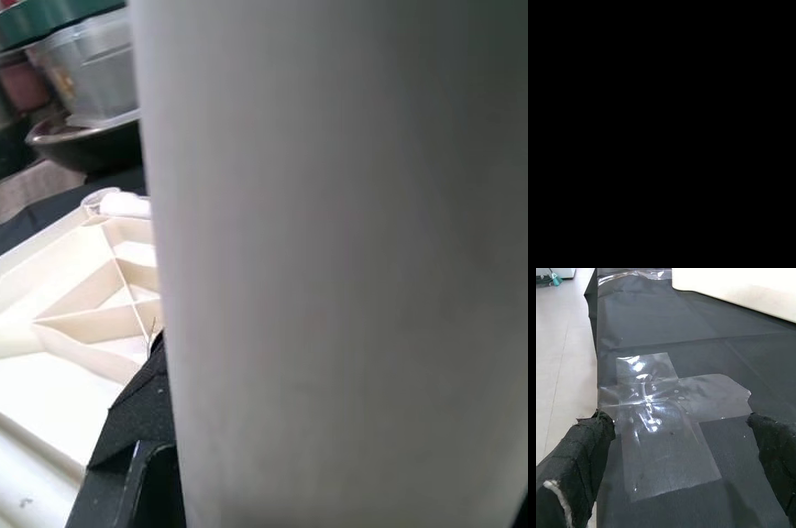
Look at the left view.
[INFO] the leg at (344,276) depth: 0.048 metres
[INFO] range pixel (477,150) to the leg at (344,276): 0.018 metres
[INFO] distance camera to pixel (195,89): 0.045 metres
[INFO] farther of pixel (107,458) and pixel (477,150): pixel (107,458)
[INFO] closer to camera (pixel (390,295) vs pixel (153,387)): pixel (390,295)
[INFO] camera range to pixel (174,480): 0.065 metres
